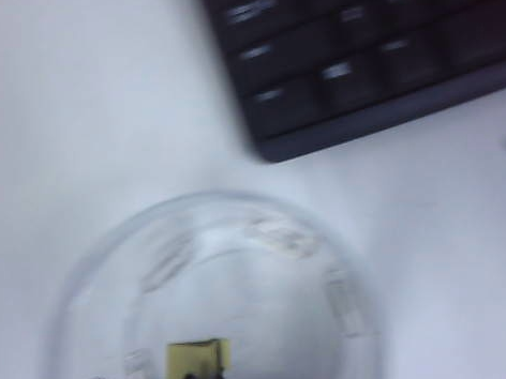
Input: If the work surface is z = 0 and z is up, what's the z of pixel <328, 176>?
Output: It's 0.0 cm up.
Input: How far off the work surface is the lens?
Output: The camera is at 20.6 cm.
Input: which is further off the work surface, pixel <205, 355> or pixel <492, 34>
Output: It's pixel <205, 355>.
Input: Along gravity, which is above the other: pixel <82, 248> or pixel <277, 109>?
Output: It's pixel <277, 109>.
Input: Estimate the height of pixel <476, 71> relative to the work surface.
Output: It's 1.8 cm up.
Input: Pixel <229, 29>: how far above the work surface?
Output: Its height is 2.5 cm.
